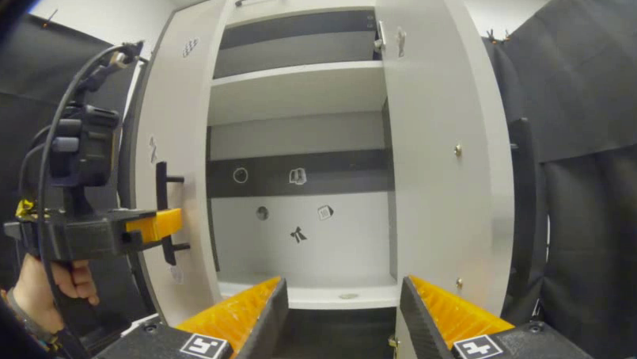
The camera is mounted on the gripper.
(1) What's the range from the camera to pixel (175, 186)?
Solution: Around 25.5 centimeters.
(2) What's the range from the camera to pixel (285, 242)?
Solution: Around 61.3 centimeters.
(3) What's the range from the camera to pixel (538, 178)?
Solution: Around 67.6 centimeters.
